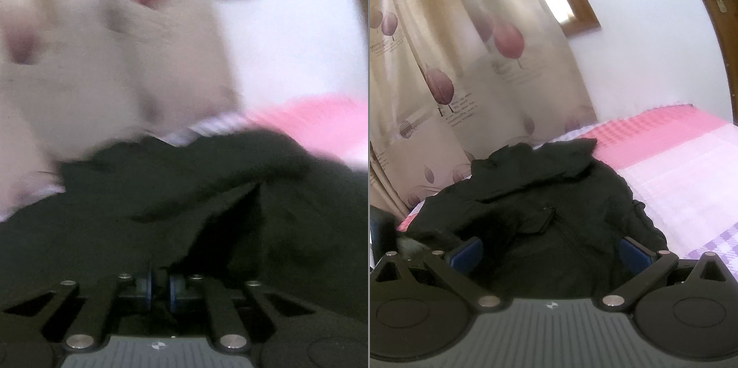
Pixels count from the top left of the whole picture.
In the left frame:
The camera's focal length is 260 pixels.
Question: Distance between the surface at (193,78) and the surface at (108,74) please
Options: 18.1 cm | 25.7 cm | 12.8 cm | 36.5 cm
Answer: 18.1 cm

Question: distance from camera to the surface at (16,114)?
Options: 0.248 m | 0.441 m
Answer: 0.441 m

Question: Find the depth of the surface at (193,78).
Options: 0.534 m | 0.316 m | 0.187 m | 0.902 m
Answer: 0.534 m

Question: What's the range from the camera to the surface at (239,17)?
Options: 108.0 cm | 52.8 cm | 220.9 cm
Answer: 52.8 cm

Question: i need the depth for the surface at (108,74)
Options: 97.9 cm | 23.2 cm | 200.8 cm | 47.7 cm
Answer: 47.7 cm

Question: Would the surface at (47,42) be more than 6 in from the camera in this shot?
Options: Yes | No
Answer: Yes

